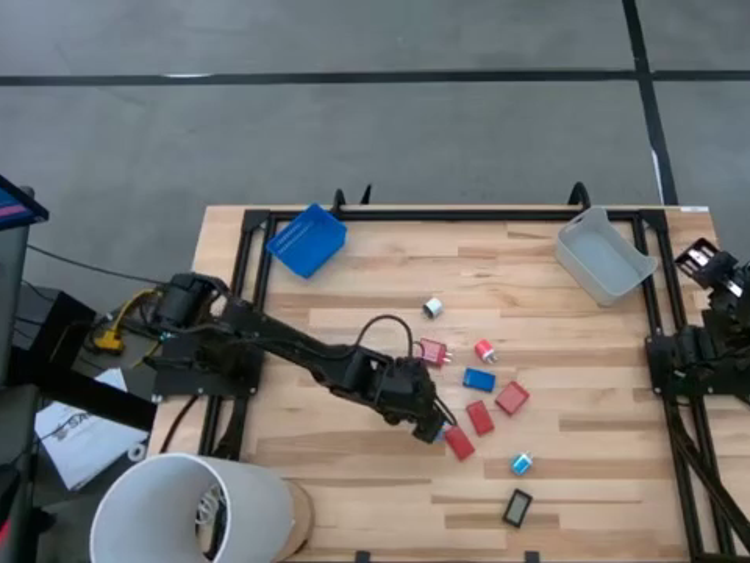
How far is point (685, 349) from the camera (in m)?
0.906
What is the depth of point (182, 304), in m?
0.667
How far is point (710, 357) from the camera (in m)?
0.884
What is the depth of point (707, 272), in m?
0.694
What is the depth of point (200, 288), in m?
0.685
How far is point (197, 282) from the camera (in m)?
0.694
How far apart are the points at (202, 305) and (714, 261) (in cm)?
71.6
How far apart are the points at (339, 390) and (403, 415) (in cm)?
16.6
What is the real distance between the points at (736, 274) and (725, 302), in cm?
4.3
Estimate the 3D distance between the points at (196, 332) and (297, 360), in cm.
13.6
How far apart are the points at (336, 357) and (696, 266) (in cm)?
54.4
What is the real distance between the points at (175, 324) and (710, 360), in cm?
86.8
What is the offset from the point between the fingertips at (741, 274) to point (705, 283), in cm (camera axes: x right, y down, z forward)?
-1.1, 1.2, 6.4
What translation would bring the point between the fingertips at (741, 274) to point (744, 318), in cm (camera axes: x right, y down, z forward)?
2.2, 5.7, 3.0
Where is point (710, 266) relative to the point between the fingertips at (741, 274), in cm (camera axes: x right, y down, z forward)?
0.2, -1.2, 7.8
